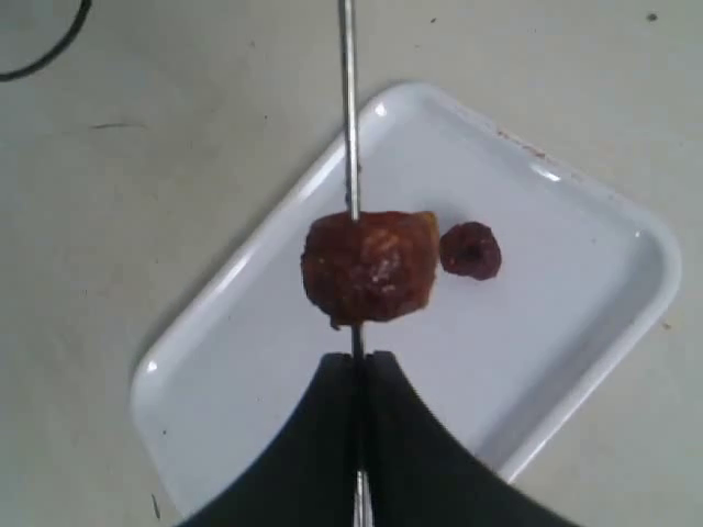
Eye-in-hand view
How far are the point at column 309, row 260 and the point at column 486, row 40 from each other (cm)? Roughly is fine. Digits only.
26
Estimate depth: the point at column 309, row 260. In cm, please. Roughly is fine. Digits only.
10
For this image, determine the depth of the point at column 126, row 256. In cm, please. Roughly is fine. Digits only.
38
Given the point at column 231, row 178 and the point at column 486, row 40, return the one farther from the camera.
point at column 231, row 178
